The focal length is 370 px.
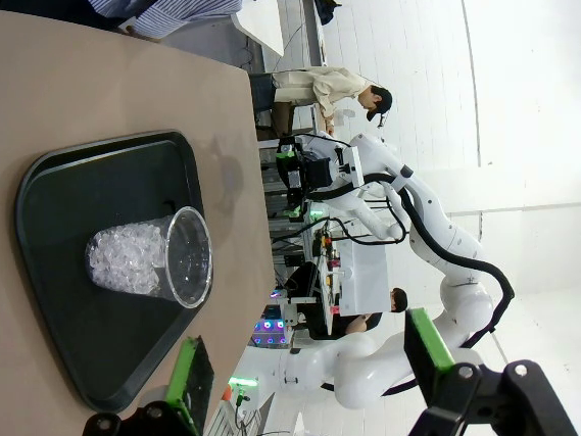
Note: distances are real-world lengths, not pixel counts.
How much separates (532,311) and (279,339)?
8.905 feet

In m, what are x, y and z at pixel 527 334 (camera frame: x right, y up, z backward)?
(2.310, -1.120, -2.946)

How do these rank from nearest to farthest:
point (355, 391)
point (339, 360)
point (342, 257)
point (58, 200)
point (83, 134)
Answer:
1. point (58, 200)
2. point (83, 134)
3. point (355, 391)
4. point (339, 360)
5. point (342, 257)

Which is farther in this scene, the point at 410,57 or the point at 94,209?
the point at 410,57

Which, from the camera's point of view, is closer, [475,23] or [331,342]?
[331,342]

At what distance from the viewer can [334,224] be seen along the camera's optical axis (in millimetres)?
3020

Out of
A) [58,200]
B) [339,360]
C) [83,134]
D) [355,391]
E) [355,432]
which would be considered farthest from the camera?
[355,432]

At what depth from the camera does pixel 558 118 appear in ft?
10.261

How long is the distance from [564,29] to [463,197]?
232.9 centimetres

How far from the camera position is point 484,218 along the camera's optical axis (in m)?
3.620

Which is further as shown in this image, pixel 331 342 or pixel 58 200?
pixel 331 342

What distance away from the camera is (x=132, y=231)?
316mm

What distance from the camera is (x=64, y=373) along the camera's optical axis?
27.7 cm

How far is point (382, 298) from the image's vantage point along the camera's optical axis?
102.02 inches

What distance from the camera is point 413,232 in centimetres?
79.8

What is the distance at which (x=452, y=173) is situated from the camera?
358.0cm

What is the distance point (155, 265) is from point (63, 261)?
0.095 m

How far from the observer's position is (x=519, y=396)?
0.080 metres

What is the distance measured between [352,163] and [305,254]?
2.006m

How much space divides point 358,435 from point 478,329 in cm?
197.2

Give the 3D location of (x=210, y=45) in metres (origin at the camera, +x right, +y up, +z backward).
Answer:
(-0.625, 1.346, -2.615)

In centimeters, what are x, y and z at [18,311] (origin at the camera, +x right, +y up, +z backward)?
(-22.3, -7.4, -23.6)

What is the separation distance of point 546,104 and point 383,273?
8.709ft
